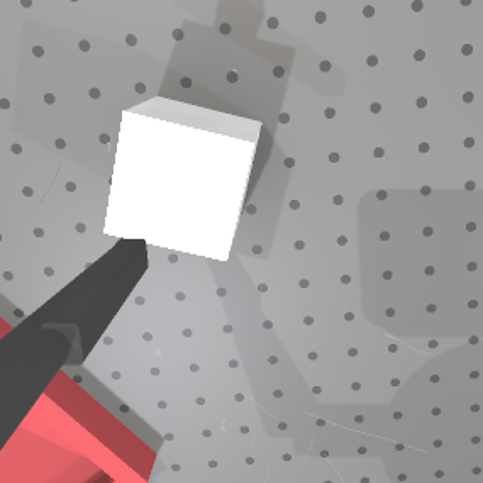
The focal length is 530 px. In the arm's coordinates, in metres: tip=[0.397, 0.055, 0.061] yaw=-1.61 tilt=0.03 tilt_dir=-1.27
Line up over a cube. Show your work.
Cube: at (180, 177)
Going straight down, the gripper lands at: (338, 192)
Offset right in the picture ≈ -0.042 m
Offset up in the picture ≈ 0.013 m
Picture right, in the arm's axes = (cos(yaw), sin(yaw)) = (cos(-1.61), sin(-1.61)) = (-0.039, -0.999)
Picture up, in the arm's axes = (-sin(yaw), cos(yaw)) = (0.999, -0.039)
Move = offset right · picture right + offset up · picture up = -0.042 · (-0.039, -0.999) + 0.013 · (0.999, -0.039) = (0.015, 0.041) m
New position = tip + move = (0.397, 0.055) + (0.015, 0.041) = (0.412, 0.096) m
Length of the move = √(0.015² + 0.041²) = 0.044 m
Lined up already (within 0.02 m)? 0.044 ≥ 0.02, so no
